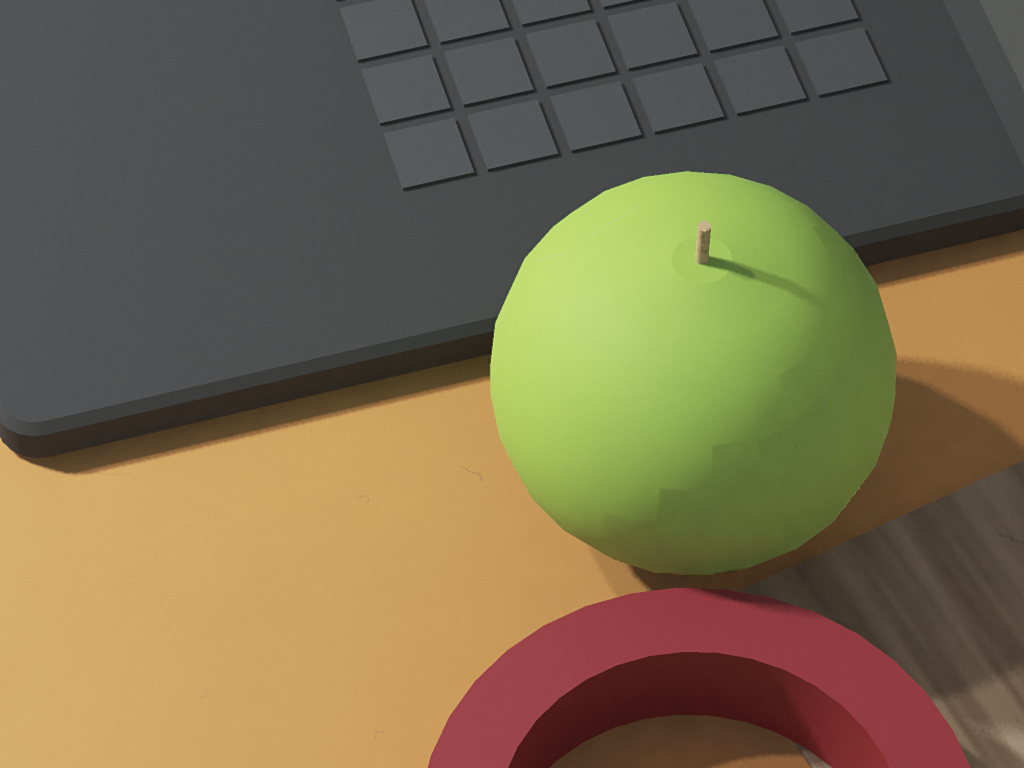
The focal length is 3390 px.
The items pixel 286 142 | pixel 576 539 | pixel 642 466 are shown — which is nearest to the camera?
pixel 642 466

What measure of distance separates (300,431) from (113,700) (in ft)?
0.242

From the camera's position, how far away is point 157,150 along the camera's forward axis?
2.422 ft

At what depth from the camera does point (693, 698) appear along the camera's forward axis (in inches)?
26.12

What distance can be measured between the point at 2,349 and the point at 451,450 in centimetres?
9.6

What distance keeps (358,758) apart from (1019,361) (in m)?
0.168

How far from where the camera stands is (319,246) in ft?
2.372

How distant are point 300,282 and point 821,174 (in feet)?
0.380

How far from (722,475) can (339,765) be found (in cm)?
9.7

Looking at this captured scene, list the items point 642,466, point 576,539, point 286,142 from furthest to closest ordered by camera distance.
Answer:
1. point 286,142
2. point 576,539
3. point 642,466

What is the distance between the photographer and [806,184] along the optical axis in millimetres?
733

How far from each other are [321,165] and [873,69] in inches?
4.90

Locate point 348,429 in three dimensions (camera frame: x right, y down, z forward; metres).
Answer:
(-0.034, 0.010, 0.710)

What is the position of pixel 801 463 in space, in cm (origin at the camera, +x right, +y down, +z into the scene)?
(5.5, 1.5, 64.1)

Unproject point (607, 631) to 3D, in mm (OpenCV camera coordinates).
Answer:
(18, 48, 652)

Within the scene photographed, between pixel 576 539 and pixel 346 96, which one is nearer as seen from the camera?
pixel 576 539

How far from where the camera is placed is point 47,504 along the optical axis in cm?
69.9

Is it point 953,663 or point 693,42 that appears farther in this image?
point 693,42

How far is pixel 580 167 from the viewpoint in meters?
0.736

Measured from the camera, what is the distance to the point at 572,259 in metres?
0.650

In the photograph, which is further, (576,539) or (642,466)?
(576,539)

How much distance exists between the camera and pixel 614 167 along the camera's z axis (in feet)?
2.415

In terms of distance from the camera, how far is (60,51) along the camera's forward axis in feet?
2.477
